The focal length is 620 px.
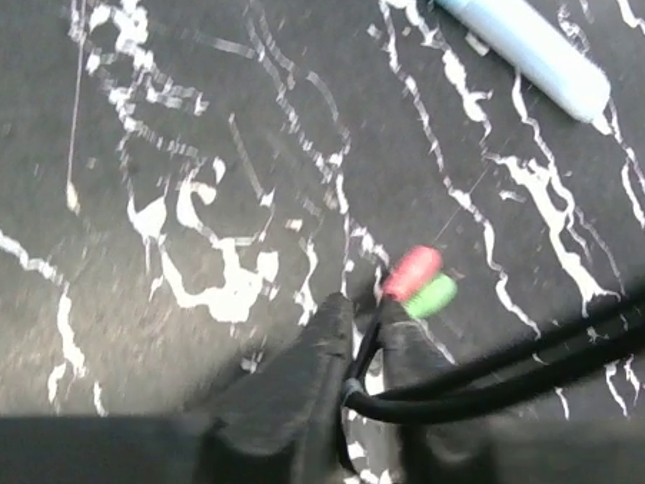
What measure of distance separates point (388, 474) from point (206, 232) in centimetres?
8.6

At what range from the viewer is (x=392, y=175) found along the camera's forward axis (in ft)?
0.674

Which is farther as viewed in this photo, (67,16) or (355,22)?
(355,22)

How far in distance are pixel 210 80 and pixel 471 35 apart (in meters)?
0.111

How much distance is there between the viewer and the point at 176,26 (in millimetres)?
187

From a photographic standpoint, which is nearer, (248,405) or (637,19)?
(248,405)

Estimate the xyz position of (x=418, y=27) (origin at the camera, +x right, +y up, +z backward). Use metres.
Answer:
(0.036, 0.080, -0.229)

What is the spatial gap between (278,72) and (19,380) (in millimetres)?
113

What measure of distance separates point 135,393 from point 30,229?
0.154 ft

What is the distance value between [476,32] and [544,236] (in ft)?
0.277

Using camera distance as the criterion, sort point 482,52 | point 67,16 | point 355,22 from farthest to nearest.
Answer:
point 482,52 → point 355,22 → point 67,16

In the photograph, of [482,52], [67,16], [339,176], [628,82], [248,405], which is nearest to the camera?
[248,405]

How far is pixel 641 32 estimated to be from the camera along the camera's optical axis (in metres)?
0.294

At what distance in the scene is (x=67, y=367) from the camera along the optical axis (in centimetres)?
15.1

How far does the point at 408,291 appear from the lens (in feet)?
0.598

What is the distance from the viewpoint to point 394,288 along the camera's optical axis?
0.183m

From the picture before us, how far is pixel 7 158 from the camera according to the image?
0.158 metres

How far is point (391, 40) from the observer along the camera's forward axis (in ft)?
0.726

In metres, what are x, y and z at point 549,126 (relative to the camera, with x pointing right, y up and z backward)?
(0.093, 0.047, -0.246)

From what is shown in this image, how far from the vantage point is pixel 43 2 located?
0.172 metres

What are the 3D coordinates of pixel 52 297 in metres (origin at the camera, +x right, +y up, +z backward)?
(-0.064, -0.013, -0.153)

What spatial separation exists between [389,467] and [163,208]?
9.7cm

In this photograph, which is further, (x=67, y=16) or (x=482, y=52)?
(x=482, y=52)
